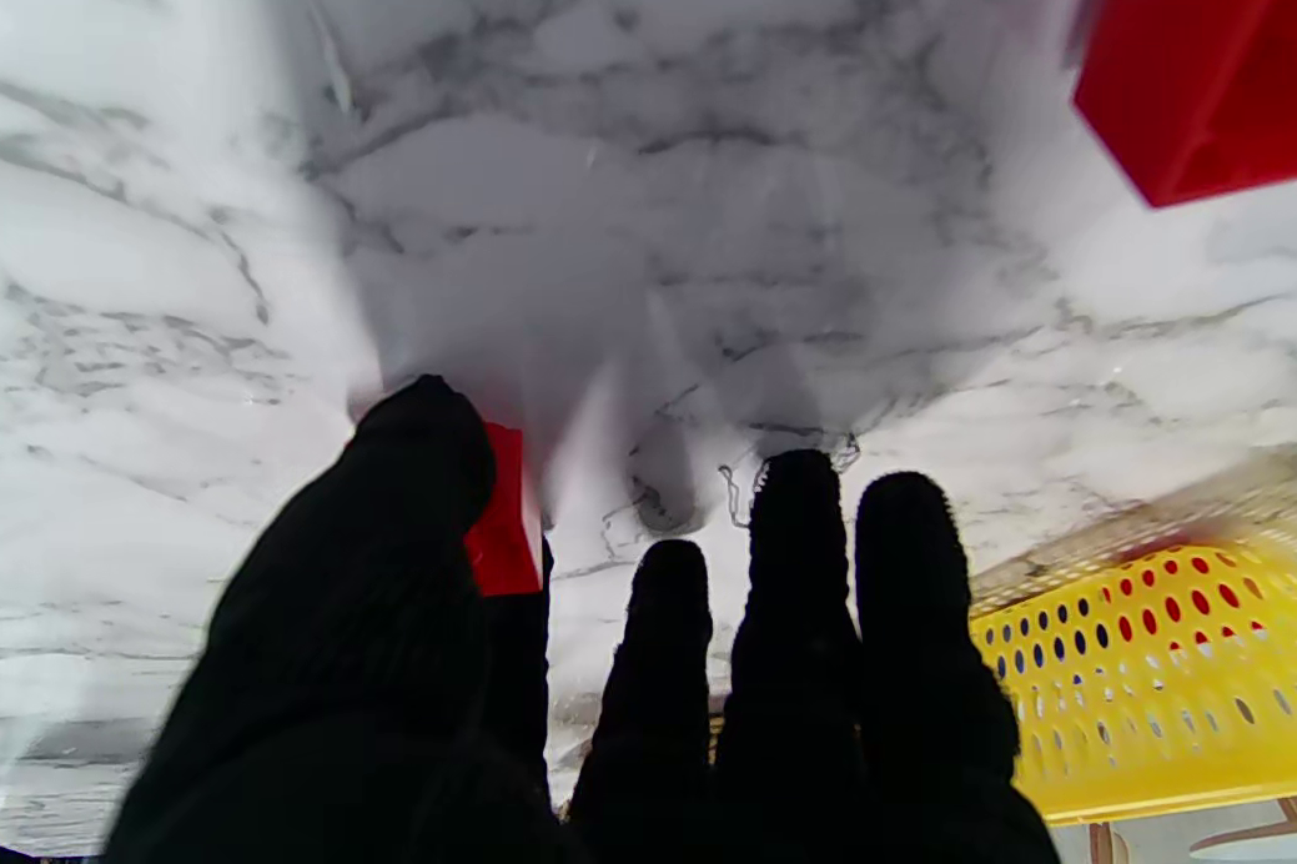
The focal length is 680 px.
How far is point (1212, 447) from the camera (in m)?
0.161
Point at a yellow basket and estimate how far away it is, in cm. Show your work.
Position in the image: (1217, 684)
Edge pixels: (1193, 546), (1228, 803)
Size in pixels = √((1228 − 1193)² + (803 − 546)²) = 259 px
Physical size ≈ 7.1 cm
Distance from the camera = focal length × physical size ÷ size in pixels = 680 × 7.1 ÷ 259 = 18.6 cm
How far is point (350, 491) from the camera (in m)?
0.075
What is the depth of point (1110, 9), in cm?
6.6
